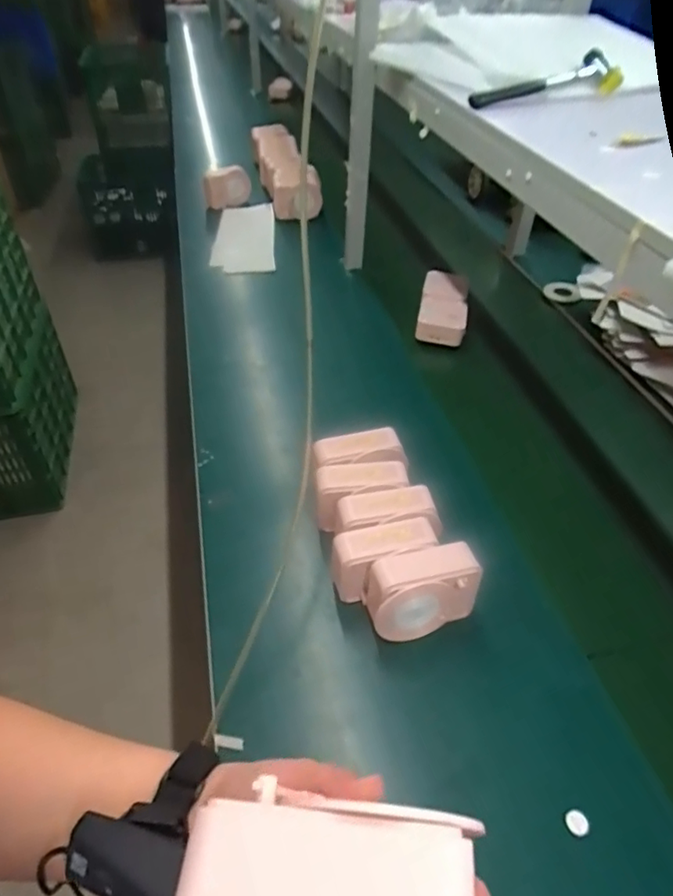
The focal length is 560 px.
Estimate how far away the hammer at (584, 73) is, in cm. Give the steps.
Edges: (468, 96), (623, 76)
Real size across the line of sight ~ 22.1 cm
Apparent size = sqrt((623 - 468)**2 + (96 - 76)**2) = 156 px
Distance = focal length * real size / apparent size = 560 * 22.1 / 156 = 79.3 cm
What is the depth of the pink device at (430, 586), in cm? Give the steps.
Edges: (364, 602), (482, 576)
Real size across the line of sight ~ 14.5 cm
Apparent size = sqrt((482 - 364)**2 + (602 - 576)**2) = 121 px
Distance = focal length * real size / apparent size = 560 * 14.5 / 121 = 67.1 cm
